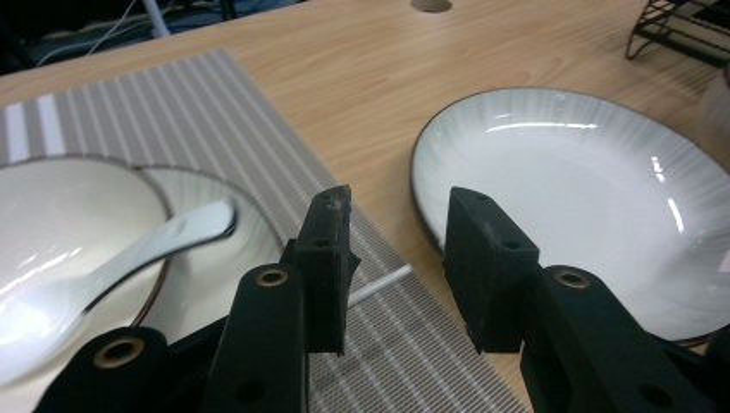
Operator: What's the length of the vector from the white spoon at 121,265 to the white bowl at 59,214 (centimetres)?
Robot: 6.5
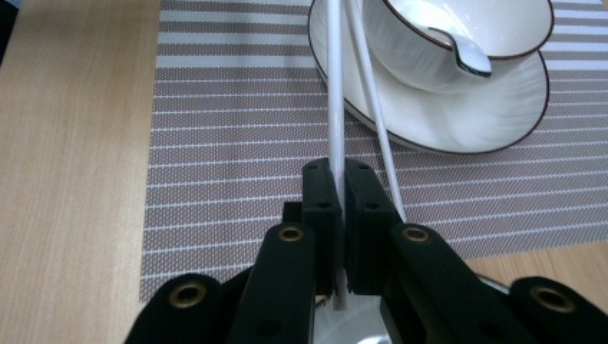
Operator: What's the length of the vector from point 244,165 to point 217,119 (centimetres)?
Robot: 3.8
